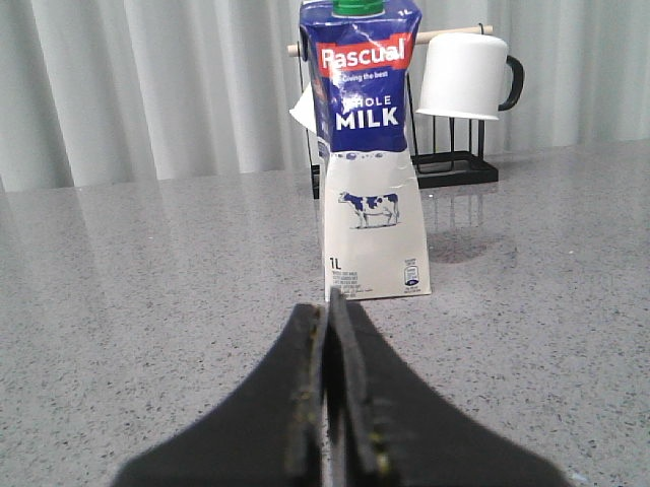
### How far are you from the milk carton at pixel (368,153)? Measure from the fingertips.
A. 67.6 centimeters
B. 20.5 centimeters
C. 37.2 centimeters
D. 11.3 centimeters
B

